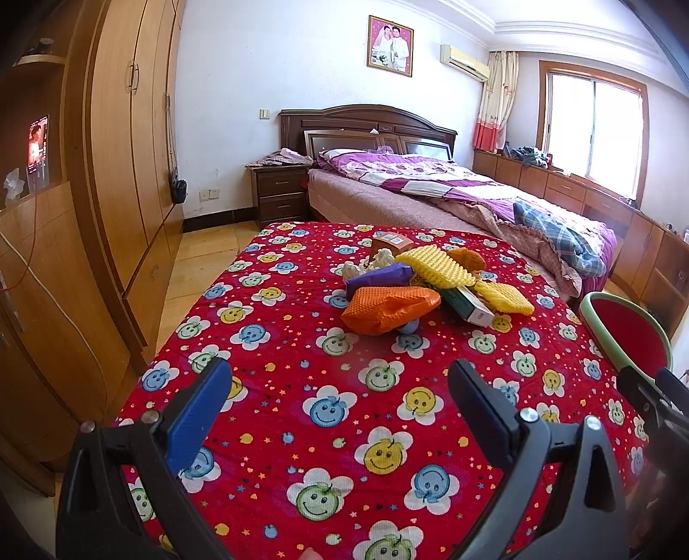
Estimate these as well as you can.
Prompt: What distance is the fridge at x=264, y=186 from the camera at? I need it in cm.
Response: Not in view.

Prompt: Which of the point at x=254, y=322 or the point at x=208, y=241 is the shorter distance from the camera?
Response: The point at x=254, y=322.

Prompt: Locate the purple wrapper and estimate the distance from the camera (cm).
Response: x=379, y=278, 27.6 centimeters

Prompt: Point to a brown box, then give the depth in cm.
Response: x=390, y=244, 34.1 centimeters

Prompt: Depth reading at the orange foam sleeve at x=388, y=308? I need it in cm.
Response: Around 23.7 centimeters.

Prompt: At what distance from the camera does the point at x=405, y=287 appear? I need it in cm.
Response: Around 26.4 centimeters.

